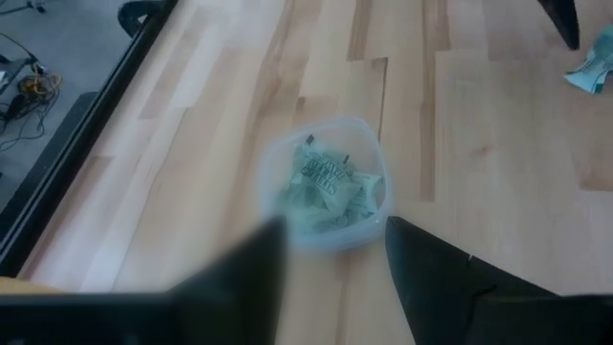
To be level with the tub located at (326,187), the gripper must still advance 0.085 metres.
